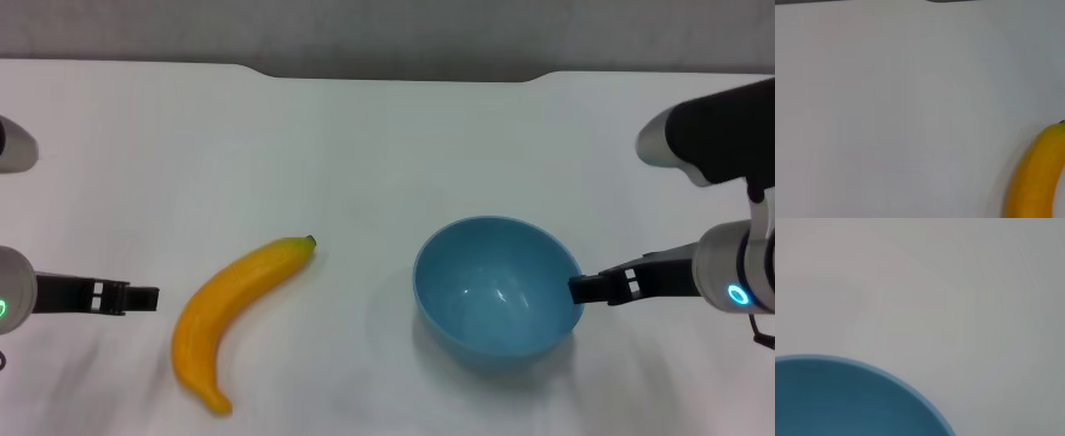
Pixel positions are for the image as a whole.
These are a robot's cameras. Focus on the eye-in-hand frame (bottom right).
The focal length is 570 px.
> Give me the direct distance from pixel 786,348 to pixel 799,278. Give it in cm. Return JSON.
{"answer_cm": 6.0}
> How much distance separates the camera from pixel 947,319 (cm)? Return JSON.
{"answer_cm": 37.3}
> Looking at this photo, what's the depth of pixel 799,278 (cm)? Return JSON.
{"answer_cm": 38.9}
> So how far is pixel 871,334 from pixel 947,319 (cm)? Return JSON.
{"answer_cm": 5.2}
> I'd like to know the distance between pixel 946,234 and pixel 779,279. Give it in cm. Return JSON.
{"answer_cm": 12.7}
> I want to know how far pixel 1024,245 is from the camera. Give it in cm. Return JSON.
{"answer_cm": 42.2}
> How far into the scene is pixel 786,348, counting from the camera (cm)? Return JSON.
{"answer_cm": 35.0}
